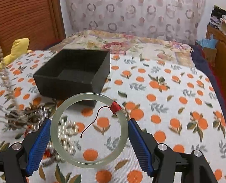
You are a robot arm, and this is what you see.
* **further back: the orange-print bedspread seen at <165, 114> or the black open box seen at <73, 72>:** black open box
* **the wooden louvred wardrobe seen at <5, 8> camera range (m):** 0.555
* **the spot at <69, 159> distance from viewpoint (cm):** 10.7
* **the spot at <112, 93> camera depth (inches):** 10.6
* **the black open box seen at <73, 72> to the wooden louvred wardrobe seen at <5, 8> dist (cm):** 88.0
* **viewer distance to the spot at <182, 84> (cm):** 29.4
